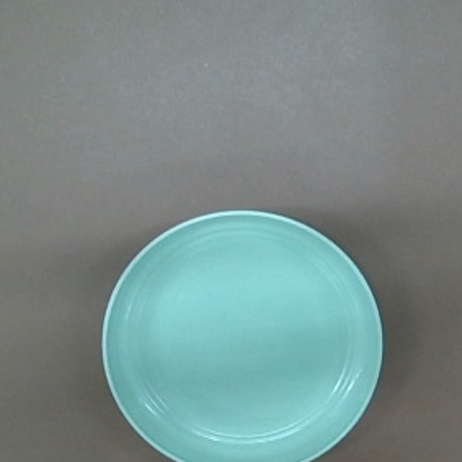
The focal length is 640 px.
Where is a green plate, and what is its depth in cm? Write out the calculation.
Position in the image: (244, 342)
Edge pixels: (103, 343), (381, 343)
Apparent span = 381 - 103 = 278 px
Physical span ≈ 19.6 cm
Distance from the camera = focal length * physical span / apparent span = 640 * 19.6 / 278 = 45.1 cm
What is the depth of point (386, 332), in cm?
47.3
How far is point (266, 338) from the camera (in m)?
0.468
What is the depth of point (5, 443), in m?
0.486
